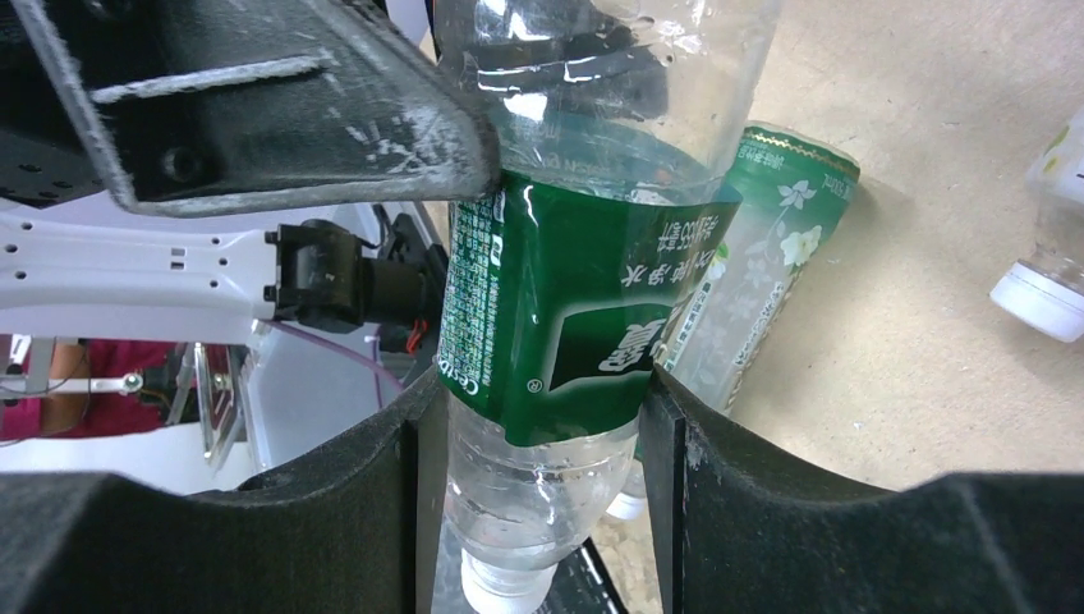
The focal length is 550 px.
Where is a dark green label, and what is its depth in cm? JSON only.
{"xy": [574, 271], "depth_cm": 9.7}
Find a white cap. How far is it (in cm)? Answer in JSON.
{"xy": [1029, 294], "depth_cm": 19.3}
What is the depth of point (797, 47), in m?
0.303
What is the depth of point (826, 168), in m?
0.237
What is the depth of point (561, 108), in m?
0.096
